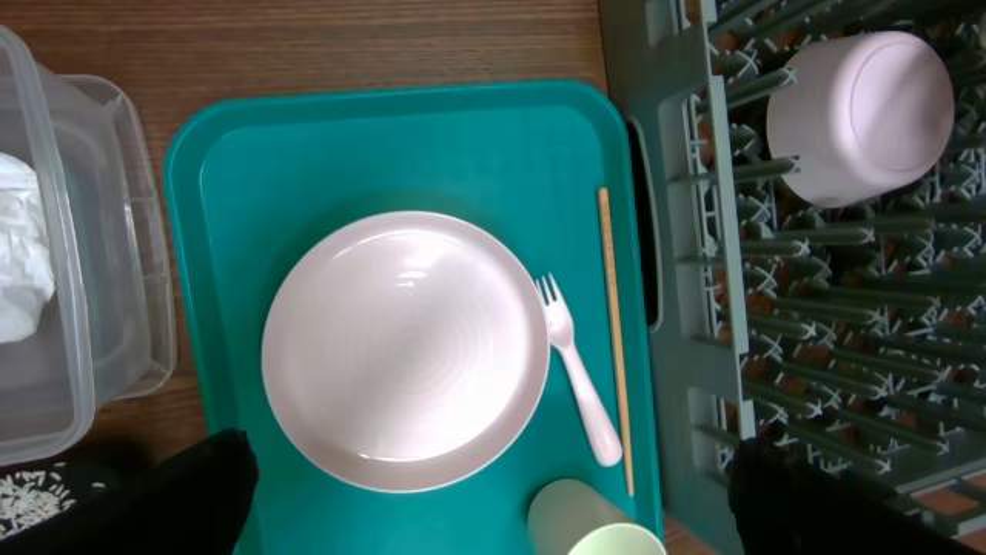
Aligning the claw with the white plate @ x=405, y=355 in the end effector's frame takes 6.0 cm to the left and 12.6 cm down.
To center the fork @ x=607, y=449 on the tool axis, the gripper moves 8.6 cm to the right and 21.0 cm down.
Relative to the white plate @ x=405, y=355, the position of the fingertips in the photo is lower.
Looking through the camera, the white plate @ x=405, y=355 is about 34.4 cm away.
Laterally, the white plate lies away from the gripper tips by 6.0 cm to the left.
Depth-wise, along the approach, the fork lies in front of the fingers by 21.3 cm.
